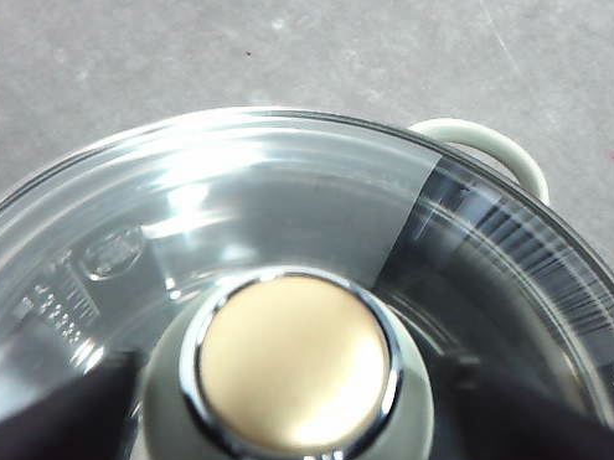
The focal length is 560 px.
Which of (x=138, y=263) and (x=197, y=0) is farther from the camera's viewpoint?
(x=197, y=0)

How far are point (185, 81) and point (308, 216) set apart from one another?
230 millimetres

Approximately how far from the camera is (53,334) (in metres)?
0.197

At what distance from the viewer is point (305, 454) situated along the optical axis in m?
0.105

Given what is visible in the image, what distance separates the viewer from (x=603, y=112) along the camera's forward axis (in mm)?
419

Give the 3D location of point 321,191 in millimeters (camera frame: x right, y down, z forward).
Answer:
(6, -15, 226)

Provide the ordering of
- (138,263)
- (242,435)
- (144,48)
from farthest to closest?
(144,48) > (138,263) > (242,435)

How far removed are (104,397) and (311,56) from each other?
37.0 cm

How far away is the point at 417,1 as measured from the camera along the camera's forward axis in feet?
1.550

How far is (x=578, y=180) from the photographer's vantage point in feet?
1.264

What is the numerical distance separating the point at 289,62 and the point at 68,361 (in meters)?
0.297

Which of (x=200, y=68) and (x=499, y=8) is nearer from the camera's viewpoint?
(x=200, y=68)

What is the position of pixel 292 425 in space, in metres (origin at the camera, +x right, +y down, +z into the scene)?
(-0.003, 0.038, 0.107)

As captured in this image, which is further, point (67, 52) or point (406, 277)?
point (67, 52)

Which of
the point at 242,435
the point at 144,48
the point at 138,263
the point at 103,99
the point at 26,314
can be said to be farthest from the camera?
the point at 144,48

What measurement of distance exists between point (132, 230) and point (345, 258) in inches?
3.39

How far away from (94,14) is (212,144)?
30.1cm

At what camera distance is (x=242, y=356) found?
0.377ft

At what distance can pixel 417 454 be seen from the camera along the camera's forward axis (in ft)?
0.417

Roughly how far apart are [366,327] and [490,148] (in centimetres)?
15.0

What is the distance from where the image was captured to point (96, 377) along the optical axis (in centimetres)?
10.9

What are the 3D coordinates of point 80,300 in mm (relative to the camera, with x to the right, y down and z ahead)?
(-83, 26, 205)

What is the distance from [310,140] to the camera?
0.221m
